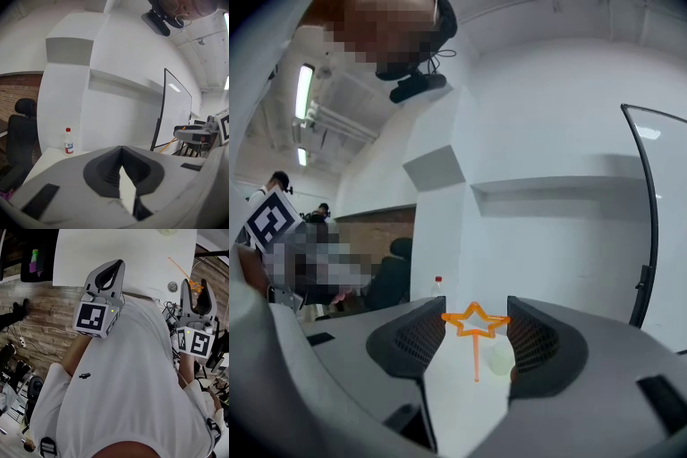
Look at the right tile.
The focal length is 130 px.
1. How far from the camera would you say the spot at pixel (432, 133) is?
The spot at pixel (432, 133) sits about 70.3 centimetres away.
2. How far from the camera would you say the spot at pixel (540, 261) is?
The spot at pixel (540, 261) sits about 62.2 centimetres away.
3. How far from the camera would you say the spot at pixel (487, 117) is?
The spot at pixel (487, 117) sits about 73.5 centimetres away.
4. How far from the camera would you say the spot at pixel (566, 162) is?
The spot at pixel (566, 162) sits about 45.7 centimetres away.
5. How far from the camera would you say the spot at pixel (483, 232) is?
The spot at pixel (483, 232) sits about 82.8 centimetres away.
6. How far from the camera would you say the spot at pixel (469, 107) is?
The spot at pixel (469, 107) sits about 71.5 centimetres away.
